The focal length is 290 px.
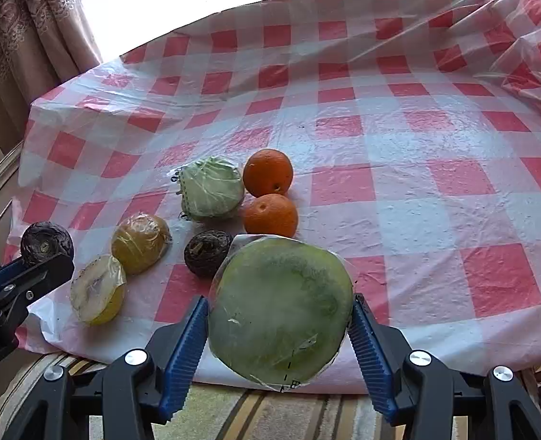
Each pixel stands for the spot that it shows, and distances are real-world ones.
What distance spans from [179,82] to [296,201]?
1.451 feet

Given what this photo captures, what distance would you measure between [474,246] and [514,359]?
0.088 metres

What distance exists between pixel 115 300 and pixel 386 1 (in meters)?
0.655

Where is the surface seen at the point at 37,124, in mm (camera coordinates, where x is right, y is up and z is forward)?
(-405, 168, 371)

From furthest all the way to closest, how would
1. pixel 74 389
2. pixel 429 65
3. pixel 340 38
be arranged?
pixel 340 38 → pixel 429 65 → pixel 74 389

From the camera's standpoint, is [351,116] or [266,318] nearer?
[266,318]

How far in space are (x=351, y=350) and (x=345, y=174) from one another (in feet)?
0.549

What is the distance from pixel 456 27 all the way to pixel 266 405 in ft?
2.017

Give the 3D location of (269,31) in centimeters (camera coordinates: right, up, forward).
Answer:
(-0.5, 39.0, 51.8)

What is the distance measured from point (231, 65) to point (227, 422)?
1.921 feet

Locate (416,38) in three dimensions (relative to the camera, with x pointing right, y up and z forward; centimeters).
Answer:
(26.8, 34.1, 42.2)

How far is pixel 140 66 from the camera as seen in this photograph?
560 mm

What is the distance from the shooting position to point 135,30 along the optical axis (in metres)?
0.594

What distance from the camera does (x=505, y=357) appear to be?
4.54 inches

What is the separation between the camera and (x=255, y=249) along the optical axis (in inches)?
4.75

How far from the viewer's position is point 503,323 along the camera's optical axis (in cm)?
12.9

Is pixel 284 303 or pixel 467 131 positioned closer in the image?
pixel 284 303

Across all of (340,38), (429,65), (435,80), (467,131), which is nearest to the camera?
(467,131)

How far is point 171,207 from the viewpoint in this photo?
308 millimetres

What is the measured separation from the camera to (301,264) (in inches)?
4.52

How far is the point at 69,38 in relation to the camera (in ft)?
1.616

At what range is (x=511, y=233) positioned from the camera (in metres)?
0.170

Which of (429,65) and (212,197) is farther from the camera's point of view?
(429,65)
